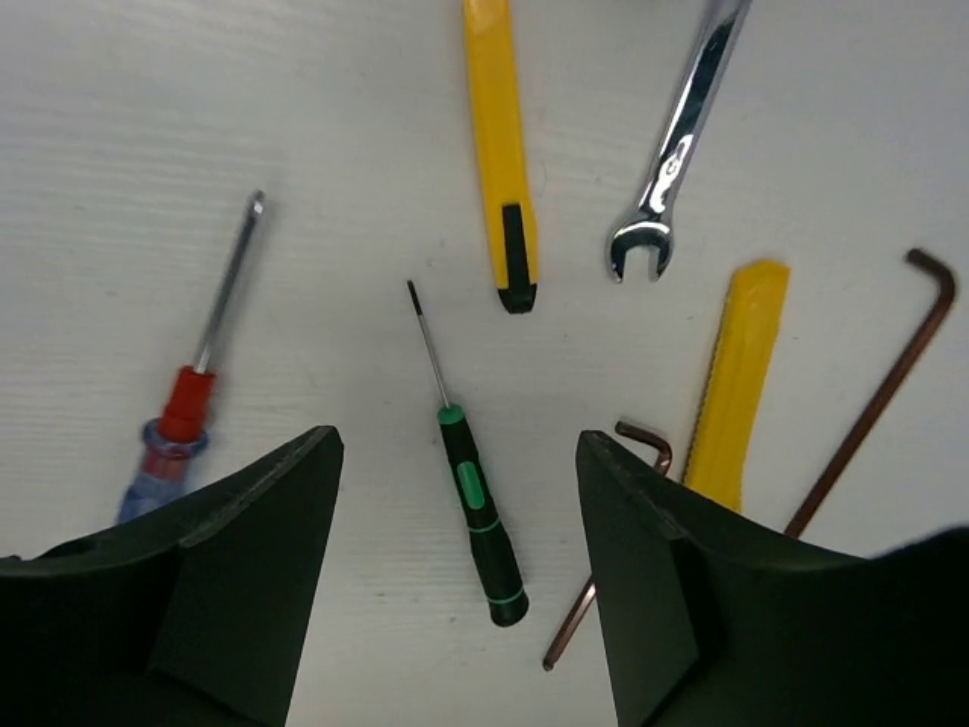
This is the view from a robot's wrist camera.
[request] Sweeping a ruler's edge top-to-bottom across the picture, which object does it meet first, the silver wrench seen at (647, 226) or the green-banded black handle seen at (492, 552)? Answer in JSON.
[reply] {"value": "the silver wrench"}
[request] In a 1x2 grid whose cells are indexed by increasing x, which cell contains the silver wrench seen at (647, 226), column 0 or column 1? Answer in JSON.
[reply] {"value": "column 1"}
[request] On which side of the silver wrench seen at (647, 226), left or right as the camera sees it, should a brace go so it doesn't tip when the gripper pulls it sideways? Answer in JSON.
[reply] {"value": "left"}
